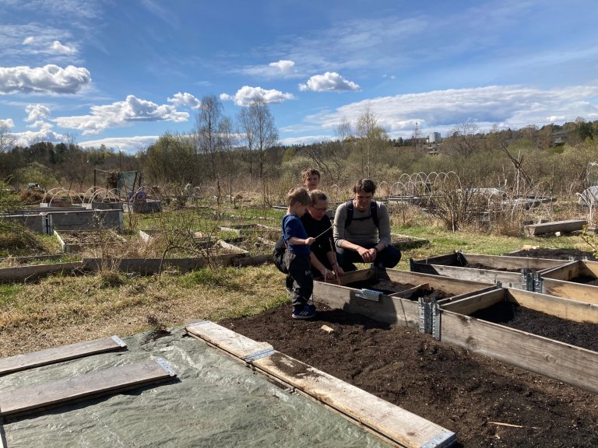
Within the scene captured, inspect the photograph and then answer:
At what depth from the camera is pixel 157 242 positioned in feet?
22.5

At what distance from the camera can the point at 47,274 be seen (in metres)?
5.65

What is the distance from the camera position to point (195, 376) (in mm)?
2744

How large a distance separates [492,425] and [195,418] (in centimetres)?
148

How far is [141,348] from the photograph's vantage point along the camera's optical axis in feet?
10.7

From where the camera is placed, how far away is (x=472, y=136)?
1174 inches

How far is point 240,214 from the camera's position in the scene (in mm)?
14328

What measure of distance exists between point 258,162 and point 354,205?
109 ft

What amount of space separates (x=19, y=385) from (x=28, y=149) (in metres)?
50.3

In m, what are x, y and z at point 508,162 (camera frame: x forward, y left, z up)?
(23.73, -11.55, 3.36)

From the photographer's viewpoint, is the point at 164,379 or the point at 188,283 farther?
the point at 188,283

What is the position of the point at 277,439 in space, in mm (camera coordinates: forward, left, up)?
(2014, 100, -1009)

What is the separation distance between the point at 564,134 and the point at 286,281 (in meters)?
41.5

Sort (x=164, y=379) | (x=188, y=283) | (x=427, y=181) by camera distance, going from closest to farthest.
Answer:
(x=164, y=379), (x=188, y=283), (x=427, y=181)

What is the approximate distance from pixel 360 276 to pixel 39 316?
3.20m

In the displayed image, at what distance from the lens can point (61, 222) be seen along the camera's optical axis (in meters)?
10.1

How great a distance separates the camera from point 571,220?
10094mm

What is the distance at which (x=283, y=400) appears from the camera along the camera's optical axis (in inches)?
93.5

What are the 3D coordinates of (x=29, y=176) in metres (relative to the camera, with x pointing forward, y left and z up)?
(25.47, 15.93, 2.83)

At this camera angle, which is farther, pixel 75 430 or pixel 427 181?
pixel 427 181

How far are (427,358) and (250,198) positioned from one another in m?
19.4

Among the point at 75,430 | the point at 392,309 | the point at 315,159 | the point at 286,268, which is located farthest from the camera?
the point at 315,159

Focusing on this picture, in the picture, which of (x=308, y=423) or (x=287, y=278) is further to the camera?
(x=287, y=278)
